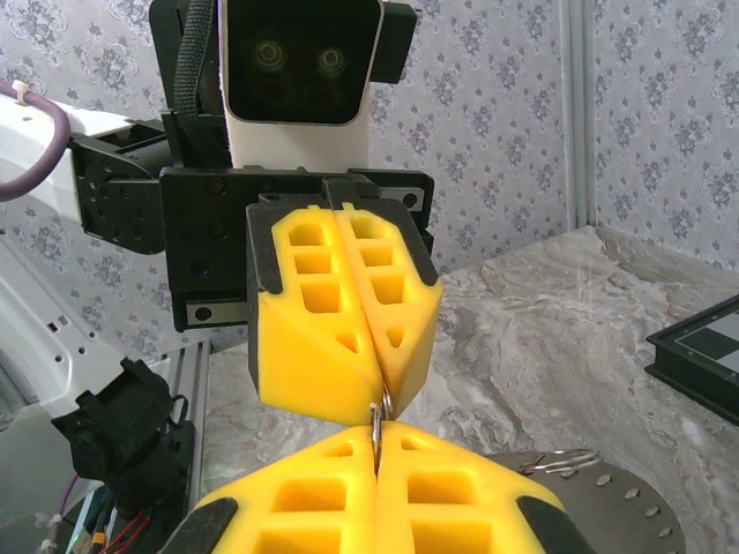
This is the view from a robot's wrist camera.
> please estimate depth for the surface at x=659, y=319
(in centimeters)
approximately 54.6 centimeters
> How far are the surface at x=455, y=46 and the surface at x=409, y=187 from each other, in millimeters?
approximately 632 millimeters
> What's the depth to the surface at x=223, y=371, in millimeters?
approximately 658 millimeters
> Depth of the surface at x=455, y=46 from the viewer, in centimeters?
approximately 70.7 centimeters
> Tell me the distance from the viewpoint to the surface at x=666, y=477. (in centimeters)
approximately 36.5 centimeters
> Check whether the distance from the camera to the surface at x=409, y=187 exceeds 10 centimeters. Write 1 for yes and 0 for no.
1
